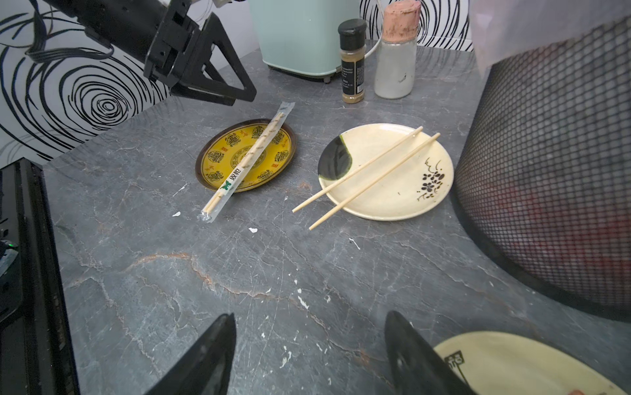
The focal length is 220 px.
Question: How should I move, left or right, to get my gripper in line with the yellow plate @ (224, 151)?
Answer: left

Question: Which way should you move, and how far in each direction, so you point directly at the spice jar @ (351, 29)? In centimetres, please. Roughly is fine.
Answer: right by 6; up by 14

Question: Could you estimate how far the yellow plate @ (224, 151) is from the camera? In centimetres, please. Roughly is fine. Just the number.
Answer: 35

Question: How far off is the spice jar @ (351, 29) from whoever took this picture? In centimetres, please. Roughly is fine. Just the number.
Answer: 31

